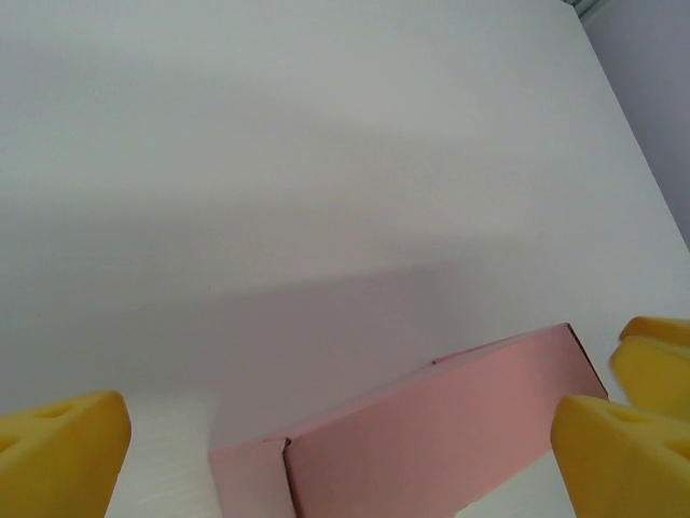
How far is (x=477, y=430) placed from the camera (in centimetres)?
15.4

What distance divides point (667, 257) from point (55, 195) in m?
0.594

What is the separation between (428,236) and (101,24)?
252 millimetres

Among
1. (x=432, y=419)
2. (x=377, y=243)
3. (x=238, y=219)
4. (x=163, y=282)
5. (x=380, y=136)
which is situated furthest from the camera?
(x=380, y=136)

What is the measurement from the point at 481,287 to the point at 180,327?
220mm

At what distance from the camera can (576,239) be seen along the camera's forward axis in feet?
1.347

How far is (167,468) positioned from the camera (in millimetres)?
189

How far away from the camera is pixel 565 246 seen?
1.301ft

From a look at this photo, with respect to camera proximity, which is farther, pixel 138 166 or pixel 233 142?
pixel 233 142

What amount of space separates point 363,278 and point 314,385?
0.077m

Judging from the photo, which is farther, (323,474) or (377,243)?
(377,243)

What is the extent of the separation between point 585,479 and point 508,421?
0.083 m

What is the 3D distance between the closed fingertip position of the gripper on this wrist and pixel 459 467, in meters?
0.075

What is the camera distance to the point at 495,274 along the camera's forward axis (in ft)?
1.107

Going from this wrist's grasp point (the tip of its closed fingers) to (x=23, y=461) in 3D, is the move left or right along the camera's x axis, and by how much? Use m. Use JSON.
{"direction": "left", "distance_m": 0.051}

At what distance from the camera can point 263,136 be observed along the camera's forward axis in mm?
279

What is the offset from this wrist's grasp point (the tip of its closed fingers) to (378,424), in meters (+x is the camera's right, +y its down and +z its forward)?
(0.010, 0.019, 0.044)

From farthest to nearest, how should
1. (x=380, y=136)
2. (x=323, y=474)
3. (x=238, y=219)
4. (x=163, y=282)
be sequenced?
1. (x=380, y=136)
2. (x=238, y=219)
3. (x=163, y=282)
4. (x=323, y=474)

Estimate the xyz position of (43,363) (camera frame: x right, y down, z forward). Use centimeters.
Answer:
(-12.9, 4.5, 18.2)

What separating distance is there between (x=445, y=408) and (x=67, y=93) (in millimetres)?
247

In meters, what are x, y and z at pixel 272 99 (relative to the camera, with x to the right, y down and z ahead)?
(-0.048, -0.110, 0.293)

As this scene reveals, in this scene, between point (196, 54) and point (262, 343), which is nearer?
point (262, 343)

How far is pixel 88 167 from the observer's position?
219 mm

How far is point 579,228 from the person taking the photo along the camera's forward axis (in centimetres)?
42.0

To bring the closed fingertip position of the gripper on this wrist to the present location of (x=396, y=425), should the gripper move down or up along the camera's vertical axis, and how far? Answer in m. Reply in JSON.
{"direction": "down", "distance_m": 0.021}

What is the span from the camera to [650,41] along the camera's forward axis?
0.603 metres

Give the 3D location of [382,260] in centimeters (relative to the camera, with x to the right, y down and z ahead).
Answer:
(2.8, 0.1, 28.8)
